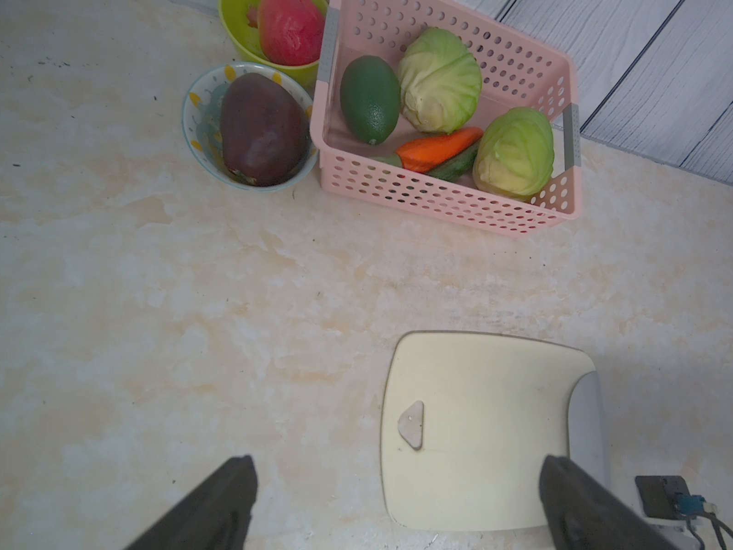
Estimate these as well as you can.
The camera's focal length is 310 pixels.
**What depth would a depth sensor at the camera report for pixel column 529, row 481? Tell me briefly.**
Around 33.4 centimeters.

**What depth would a depth sensor at the camera report for the basket at column 443, row 210? Tell me briefly.**
Around 34.6 centimeters.

**What depth would a depth sensor at the camera report for pixel column 118, row 456? Tell me briefly.**
Around 26.2 centimeters.

**What depth would a depth sensor at the camera report for pixel column 714, row 201? Tell me briefly.**
Around 51.5 centimeters.

**What depth would a depth sensor at the camera report for pixel column 188, row 503? Tell me briefly.**
Around 7.3 centimeters.

**What depth would a depth sensor at the camera report for pixel column 354, row 447? Tell me briefly.**
Around 30.3 centimeters.

